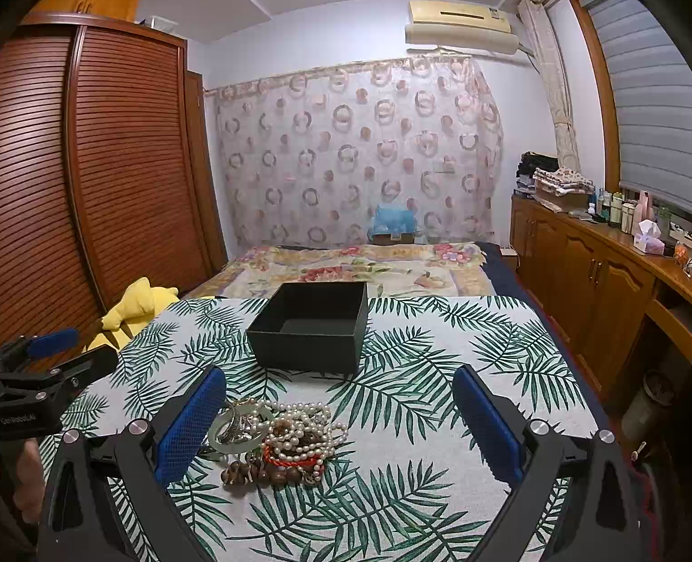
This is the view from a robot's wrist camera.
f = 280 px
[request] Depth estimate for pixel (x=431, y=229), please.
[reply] About 2.12 m.
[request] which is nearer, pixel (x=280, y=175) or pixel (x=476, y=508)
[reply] Pixel (x=476, y=508).
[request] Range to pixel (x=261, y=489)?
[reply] About 0.18 m.
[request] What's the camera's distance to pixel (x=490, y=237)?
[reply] About 2.02 m.
